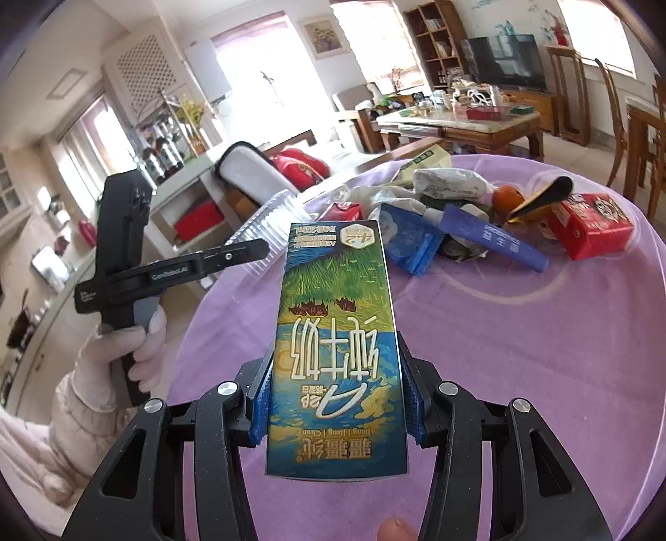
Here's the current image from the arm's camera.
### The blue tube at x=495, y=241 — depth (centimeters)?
About 21.3 centimeters.

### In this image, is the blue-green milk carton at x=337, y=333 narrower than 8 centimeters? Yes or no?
Yes.

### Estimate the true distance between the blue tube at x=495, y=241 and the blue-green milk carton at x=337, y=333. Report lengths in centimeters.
About 19.9 centimeters.

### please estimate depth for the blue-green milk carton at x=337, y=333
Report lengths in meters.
About 0.100 meters.

